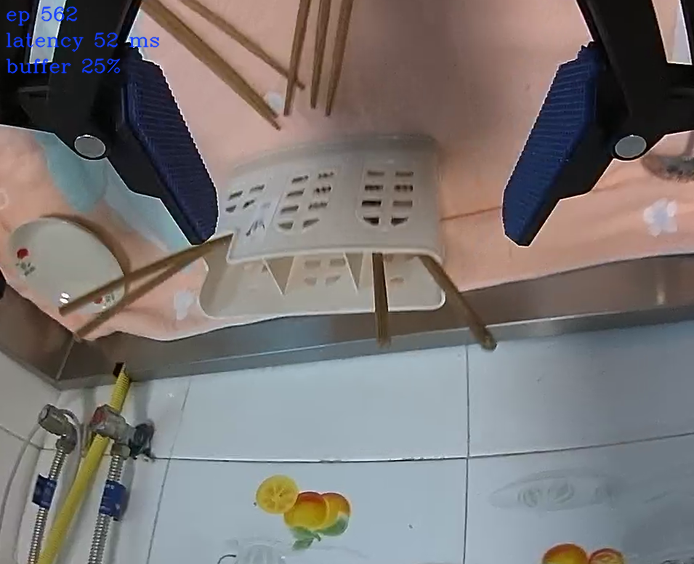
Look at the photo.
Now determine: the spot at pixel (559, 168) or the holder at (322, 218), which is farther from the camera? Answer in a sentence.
When the spot at pixel (559, 168) and the holder at (322, 218) are compared by camera distance, the farther is the holder at (322, 218).
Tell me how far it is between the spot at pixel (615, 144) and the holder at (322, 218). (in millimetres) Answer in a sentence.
Measured in 3D, the distance from the spot at pixel (615, 144) to the holder at (322, 218) is 250 millimeters.
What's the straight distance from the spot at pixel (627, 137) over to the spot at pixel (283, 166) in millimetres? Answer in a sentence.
The spot at pixel (283, 166) lies at a distance from the spot at pixel (627, 137) of about 332 millimeters.
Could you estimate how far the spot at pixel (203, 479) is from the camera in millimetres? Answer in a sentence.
The depth of the spot at pixel (203, 479) is 417 millimeters.
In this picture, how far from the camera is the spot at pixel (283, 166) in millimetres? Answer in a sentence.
The estimated depth of the spot at pixel (283, 166) from the camera is 379 millimeters.
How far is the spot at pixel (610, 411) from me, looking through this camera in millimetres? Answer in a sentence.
The spot at pixel (610, 411) is at a depth of 308 millimeters.
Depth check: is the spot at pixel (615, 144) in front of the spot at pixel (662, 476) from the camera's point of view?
Yes.
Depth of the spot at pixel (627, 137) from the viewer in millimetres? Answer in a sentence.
Along the camera's viewing axis, the spot at pixel (627, 137) is 73 millimeters out.
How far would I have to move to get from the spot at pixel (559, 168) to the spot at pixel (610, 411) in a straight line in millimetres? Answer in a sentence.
The segment joining the spot at pixel (559, 168) and the spot at pixel (610, 411) has a length of 305 millimeters.
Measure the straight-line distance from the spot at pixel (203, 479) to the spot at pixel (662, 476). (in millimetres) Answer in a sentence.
A straight line from the spot at pixel (203, 479) to the spot at pixel (662, 476) would be 432 millimeters long.
